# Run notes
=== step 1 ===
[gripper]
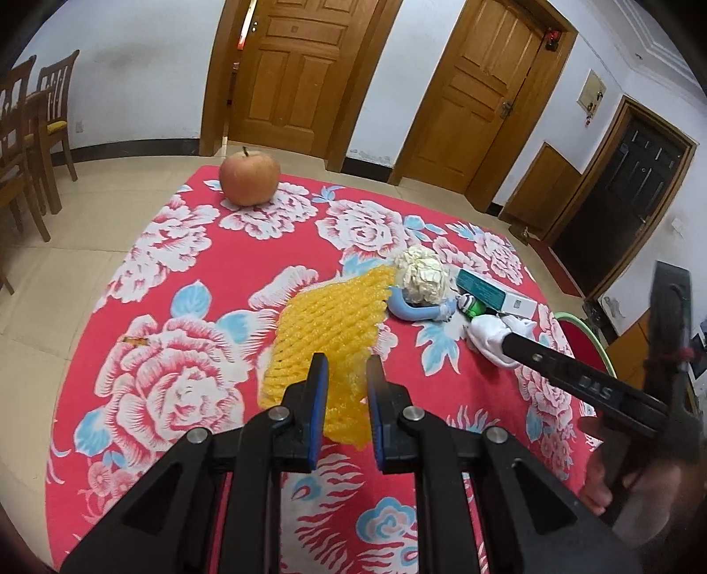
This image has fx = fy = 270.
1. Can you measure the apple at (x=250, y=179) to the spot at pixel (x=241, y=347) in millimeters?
175
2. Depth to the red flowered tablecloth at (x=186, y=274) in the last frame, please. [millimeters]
198
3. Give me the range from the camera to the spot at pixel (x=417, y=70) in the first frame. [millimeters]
1218
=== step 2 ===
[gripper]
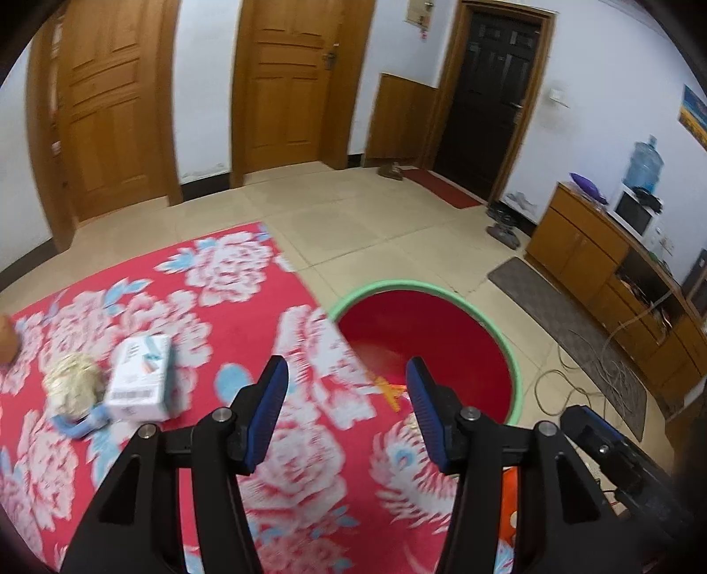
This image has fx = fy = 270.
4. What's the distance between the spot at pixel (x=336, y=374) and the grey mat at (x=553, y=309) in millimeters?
1534
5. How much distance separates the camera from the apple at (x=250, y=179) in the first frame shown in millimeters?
251
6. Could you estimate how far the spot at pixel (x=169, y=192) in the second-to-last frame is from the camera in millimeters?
1125
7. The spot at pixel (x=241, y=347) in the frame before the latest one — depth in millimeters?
174
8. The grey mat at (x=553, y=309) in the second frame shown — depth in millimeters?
1231
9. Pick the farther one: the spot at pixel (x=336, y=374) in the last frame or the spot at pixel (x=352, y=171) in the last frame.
spot at pixel (x=352, y=171) in the last frame
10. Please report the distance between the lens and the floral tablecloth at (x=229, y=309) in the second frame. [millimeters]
265
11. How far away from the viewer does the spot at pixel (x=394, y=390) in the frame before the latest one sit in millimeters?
93
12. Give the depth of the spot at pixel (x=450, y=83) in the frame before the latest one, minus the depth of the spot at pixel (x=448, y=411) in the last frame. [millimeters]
1364
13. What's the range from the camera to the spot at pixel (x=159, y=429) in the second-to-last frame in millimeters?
116
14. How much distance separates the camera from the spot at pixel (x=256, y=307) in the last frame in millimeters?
274
